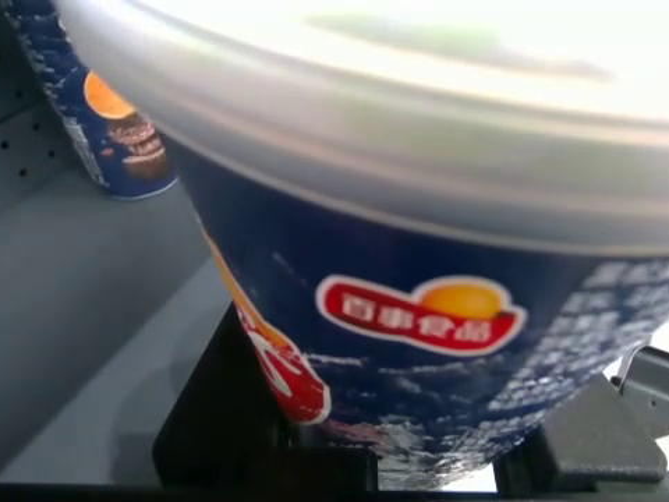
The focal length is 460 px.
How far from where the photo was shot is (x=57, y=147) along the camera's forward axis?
33.9cm

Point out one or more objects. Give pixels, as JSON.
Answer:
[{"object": "held can", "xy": [457, 279]}]

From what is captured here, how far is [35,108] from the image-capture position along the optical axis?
315 millimetres

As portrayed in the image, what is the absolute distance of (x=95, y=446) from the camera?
8.26 inches

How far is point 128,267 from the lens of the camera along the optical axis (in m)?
0.281

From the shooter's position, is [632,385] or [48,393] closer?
[48,393]

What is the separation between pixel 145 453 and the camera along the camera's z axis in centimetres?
21.0

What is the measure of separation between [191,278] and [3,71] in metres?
0.180

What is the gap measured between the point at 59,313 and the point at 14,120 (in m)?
0.146

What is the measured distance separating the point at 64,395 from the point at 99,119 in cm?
16.4

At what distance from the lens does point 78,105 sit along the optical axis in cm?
27.6

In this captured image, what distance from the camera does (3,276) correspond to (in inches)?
10.44

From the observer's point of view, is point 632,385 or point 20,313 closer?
point 20,313

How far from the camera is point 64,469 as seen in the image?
20.2 centimetres

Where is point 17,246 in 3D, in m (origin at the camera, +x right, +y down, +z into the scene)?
(-0.195, -0.003, 0.280)

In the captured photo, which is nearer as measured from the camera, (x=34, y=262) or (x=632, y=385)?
(x=34, y=262)

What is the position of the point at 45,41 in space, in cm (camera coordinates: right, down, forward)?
(-15.8, -11.4, 25.0)

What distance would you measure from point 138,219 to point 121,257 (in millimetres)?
35
